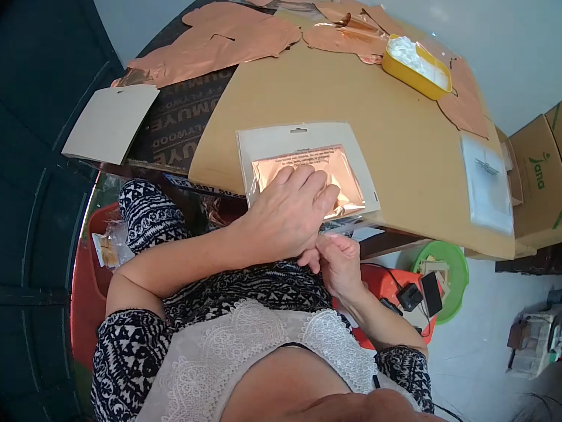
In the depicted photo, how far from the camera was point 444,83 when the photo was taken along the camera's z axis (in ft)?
1.231

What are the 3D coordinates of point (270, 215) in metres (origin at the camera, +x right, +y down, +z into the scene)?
(-0.012, 0.005, 0.260)

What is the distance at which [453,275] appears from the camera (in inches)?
44.57

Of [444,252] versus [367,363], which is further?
[444,252]

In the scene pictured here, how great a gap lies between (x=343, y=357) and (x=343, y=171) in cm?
25.9

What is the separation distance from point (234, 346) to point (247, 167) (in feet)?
0.791

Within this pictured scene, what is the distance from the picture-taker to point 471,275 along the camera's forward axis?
105.5 cm

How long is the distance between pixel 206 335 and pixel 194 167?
238mm

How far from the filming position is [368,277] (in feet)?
2.383

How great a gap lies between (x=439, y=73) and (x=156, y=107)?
25.75 inches

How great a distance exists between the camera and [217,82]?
0.387m

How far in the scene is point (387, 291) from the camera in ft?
2.155

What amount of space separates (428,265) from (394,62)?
113.0 cm

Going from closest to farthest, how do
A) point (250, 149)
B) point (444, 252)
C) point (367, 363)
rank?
point (367, 363), point (250, 149), point (444, 252)

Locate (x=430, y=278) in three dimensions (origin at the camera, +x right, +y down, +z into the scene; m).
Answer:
(0.529, 0.242, 0.652)

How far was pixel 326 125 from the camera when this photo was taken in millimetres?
362

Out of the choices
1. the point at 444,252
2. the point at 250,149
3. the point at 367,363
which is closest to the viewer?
the point at 367,363

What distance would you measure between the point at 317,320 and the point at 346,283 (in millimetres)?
69

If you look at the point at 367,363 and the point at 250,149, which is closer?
the point at 367,363

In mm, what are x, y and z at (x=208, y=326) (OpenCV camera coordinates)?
(-86, 133, 230)

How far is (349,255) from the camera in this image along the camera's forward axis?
1.060 ft

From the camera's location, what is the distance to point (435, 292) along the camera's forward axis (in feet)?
2.146

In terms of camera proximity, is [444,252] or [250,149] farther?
[444,252]
